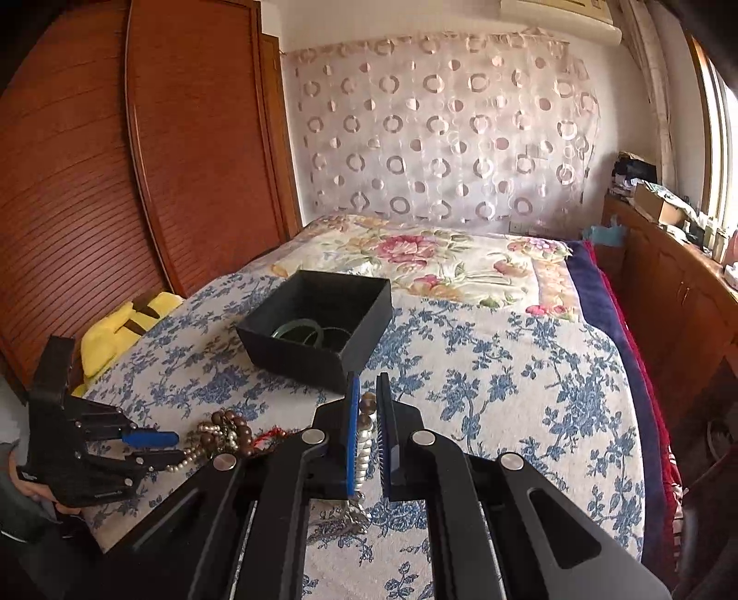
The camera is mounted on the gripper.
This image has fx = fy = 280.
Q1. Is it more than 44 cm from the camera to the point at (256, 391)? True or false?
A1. False.

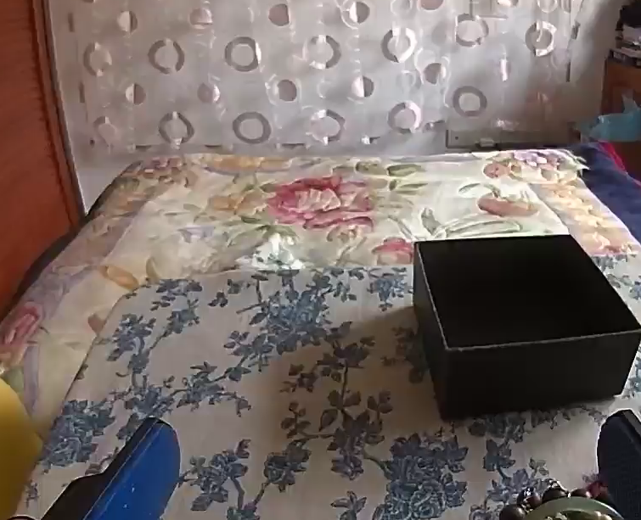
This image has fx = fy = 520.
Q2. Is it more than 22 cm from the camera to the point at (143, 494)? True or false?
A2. False.

